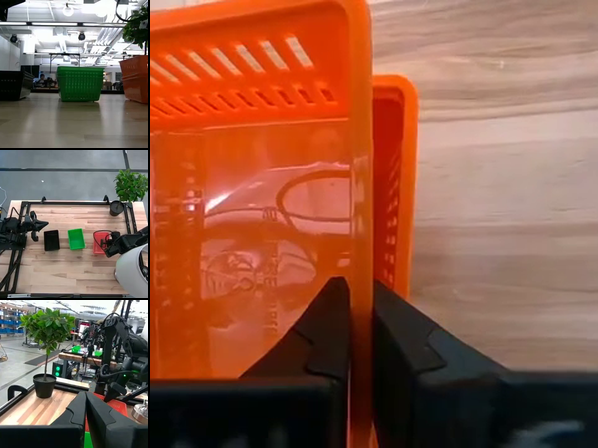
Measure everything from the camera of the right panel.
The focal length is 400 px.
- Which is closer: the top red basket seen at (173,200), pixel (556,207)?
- the top red basket seen at (173,200)
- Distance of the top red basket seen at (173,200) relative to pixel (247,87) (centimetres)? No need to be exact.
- around 6 centimetres
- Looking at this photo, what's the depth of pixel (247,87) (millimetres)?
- around 131 millimetres
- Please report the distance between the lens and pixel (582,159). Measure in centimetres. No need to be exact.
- around 20 centimetres
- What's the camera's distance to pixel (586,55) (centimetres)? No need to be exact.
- around 20 centimetres
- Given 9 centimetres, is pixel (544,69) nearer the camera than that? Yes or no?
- no
